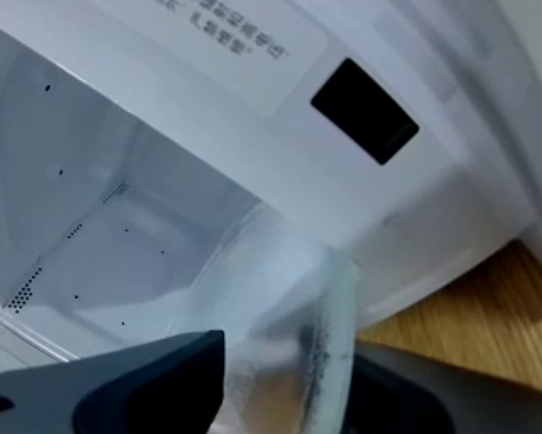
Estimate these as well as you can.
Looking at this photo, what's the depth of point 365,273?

0.086 metres.

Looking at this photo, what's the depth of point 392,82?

0.043 metres.

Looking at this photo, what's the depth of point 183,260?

0.363 metres.

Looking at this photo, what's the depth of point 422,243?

0.067 metres.

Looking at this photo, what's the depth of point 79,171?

0.247 metres.

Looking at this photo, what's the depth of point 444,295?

0.094 metres.

